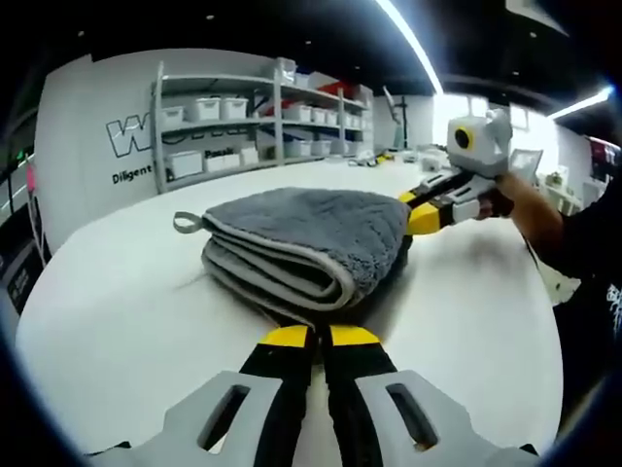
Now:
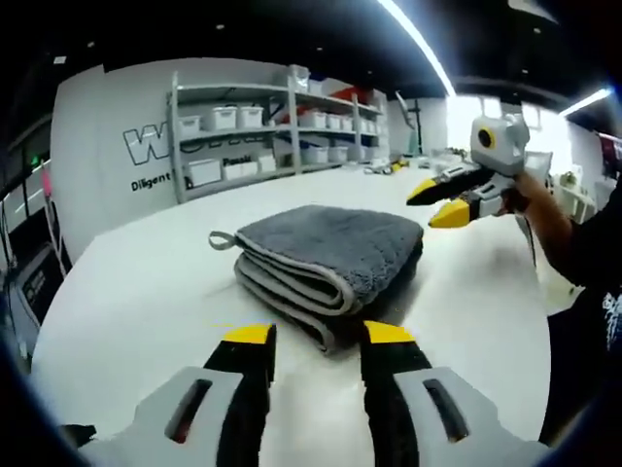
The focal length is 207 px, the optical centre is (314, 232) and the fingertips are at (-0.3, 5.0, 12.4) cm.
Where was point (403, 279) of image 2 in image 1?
[396, 269]
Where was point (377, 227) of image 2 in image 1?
[368, 206]
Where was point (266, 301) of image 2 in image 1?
[238, 293]
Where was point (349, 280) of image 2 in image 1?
[347, 266]
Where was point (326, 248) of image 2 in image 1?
[311, 228]
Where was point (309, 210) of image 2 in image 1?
[289, 192]
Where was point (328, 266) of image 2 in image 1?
[318, 248]
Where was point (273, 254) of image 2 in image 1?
[247, 234]
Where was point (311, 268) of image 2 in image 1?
[296, 250]
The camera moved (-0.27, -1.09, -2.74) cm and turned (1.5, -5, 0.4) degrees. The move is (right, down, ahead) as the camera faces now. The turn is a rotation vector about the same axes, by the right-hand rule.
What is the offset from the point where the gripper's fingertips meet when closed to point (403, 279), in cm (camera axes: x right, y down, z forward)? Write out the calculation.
Match in image 1: (396, 269)
Lens distortion: too large to triangulate
Depth by eye ≈ 21.5 cm
Right of the camera ≈ 10.1 cm
Down from the camera ≈ 5.3 cm
From the fingertips = (right, down, depth) − fingertips = (10.1, 5.3, 21.5) − (-0.3, 5.0, 12.4) = (10.4, 0.3, 9.1) cm
Would closing now pinch that exact spot? no
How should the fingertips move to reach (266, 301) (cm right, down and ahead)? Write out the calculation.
Match in image 1: (238, 293)
Lens distortion: small
Corrected for the turn = (238, 293) rotated by (-1.5, 5, -0.4) degrees = (258, 298)
Parallax in x = 258 − 266 = -8 px, too small to triangulate
Depth by eye ≈ 19.2 cm
Right of the camera ≈ -4.7 cm
Down from the camera ≈ 6.7 cm
From the fingertips = (right, down, depth) − fingertips = (-4.7, 6.7, 19.2) − (-0.3, 5.0, 12.4) = (-4.4, 1.7, 6.8) cm
Would closing now pinch that exact spot? no
